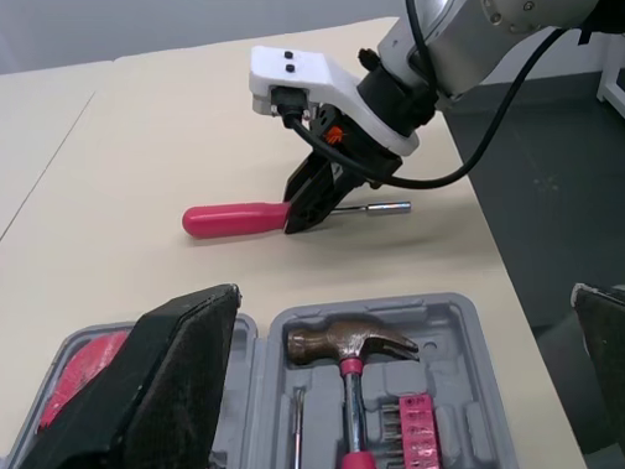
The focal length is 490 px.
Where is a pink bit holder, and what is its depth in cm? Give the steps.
Position in the image: (412, 441)
Endpoints: (402, 443), (438, 440)
Span in the image = √((438 - 402)² + (443 - 440)²) = 36 px
Actual span ≈ 1.7 cm
Distance from the camera = focal length · actual span / span in the image = 490 · 1.7 / 36 = 23.1 cm
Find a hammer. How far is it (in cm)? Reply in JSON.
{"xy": [349, 354], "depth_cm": 26.2}
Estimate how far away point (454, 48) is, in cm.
27.4
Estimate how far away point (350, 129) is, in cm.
30.3
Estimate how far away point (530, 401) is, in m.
0.256
